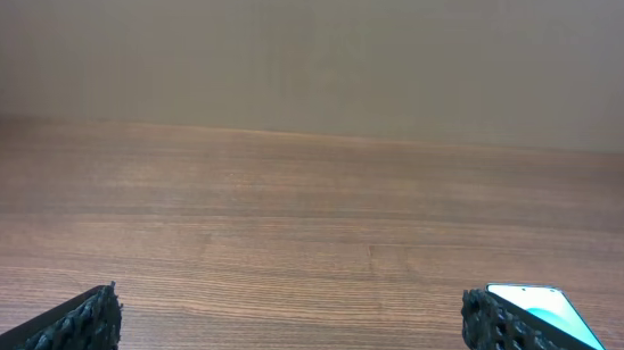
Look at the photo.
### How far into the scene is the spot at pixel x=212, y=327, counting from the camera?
28.6 cm.

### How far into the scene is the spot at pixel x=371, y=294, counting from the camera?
33.1 cm.

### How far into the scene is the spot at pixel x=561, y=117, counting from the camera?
63.0 cm.

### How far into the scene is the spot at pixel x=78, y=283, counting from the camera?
31.2 cm.

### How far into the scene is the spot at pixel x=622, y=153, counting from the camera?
66.0 cm.

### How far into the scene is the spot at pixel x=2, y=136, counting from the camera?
53.8 cm.

